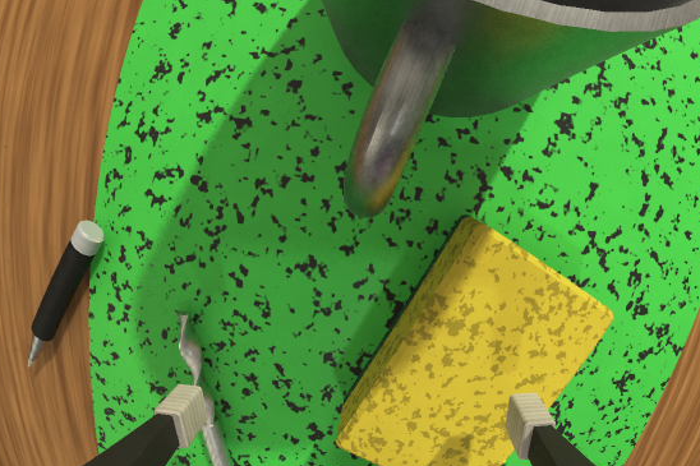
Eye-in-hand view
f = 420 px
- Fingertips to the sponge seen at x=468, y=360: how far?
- Roughly 1.6 in.
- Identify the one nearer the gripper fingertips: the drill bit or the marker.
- The drill bit.
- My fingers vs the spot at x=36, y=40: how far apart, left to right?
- Roughly 6.4 in left.
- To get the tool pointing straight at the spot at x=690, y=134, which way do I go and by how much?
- Adjust 5.6 in right and 3.6 in up.
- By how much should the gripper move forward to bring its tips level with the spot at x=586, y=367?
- 2.0 in along the approach axis.
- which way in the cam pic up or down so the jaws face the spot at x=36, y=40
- Move the hand up.
